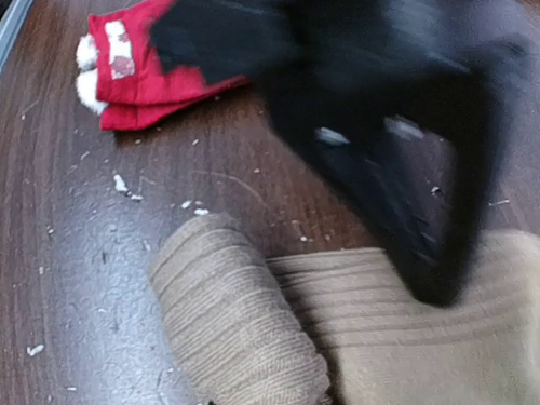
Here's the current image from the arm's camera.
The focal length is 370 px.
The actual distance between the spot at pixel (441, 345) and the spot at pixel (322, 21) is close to 100 millimeters.
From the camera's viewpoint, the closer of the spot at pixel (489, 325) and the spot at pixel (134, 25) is the spot at pixel (489, 325).
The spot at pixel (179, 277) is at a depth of 97 millimeters.
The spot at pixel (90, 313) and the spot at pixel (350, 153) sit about 103 millimeters from each other.
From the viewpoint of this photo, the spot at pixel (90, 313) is 117 millimeters away.
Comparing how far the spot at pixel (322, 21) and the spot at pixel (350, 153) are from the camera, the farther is the spot at pixel (350, 153).
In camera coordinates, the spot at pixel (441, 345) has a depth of 101 millimeters.
